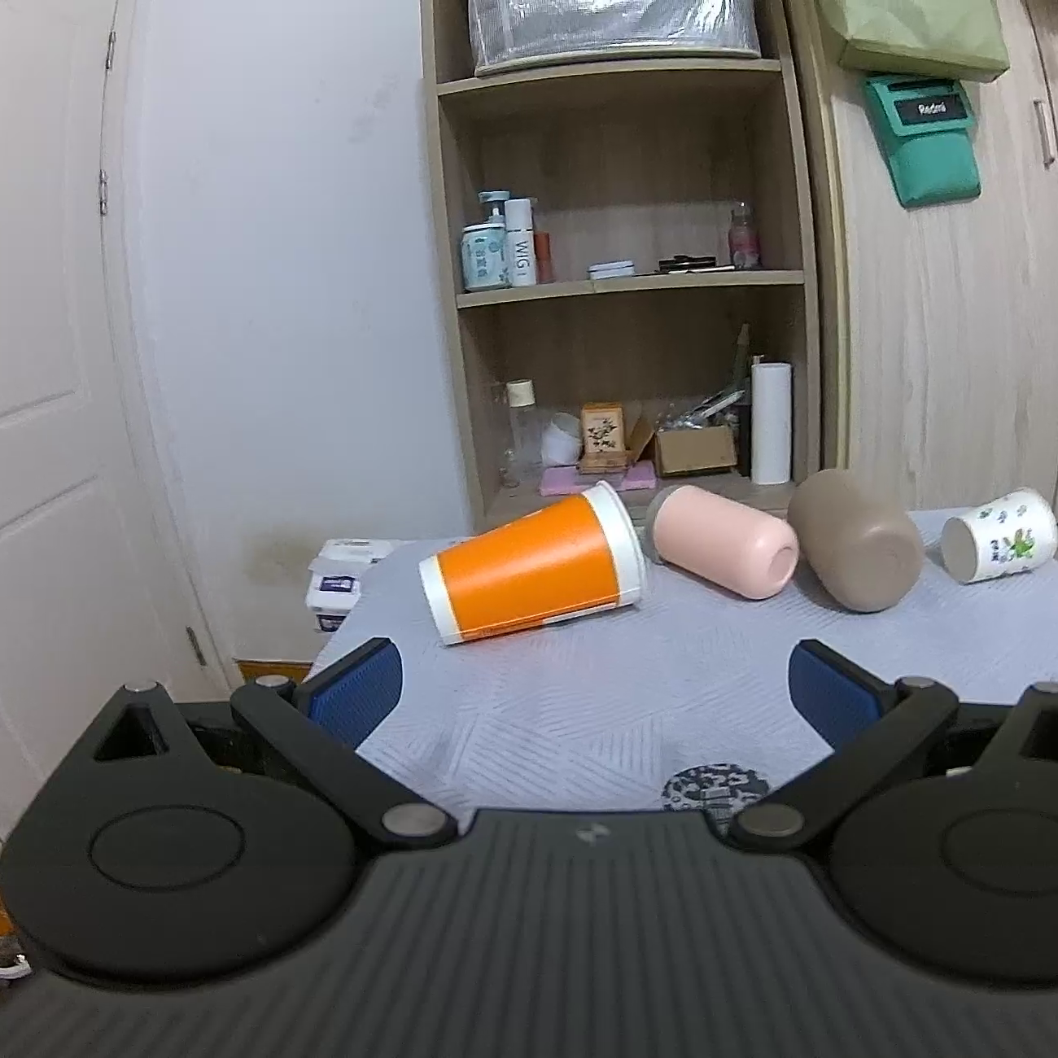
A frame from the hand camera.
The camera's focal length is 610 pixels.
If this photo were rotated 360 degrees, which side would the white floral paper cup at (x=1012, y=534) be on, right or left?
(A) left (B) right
B
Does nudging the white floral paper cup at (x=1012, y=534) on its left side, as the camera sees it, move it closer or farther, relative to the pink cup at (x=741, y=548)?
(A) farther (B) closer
A
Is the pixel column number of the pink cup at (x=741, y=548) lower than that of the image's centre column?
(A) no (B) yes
A
